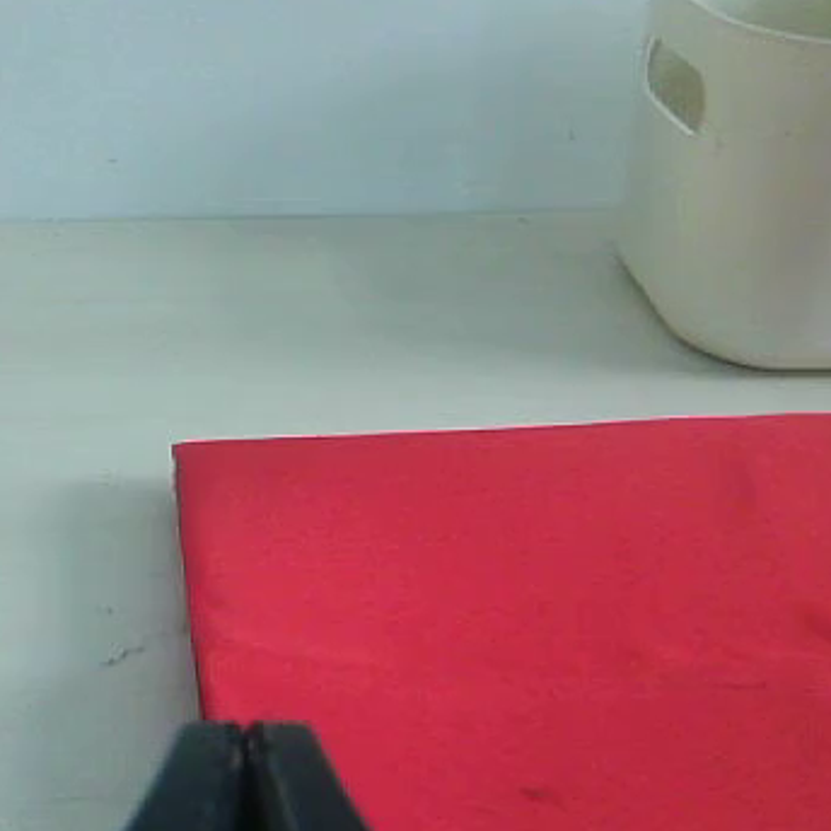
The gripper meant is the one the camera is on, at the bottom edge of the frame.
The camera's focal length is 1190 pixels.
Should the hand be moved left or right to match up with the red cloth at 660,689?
Right.
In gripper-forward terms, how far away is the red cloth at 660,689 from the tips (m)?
Roughly 0.20 metres.
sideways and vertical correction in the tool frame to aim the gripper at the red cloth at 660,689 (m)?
Right by 0.12 metres, then down by 0.10 metres.
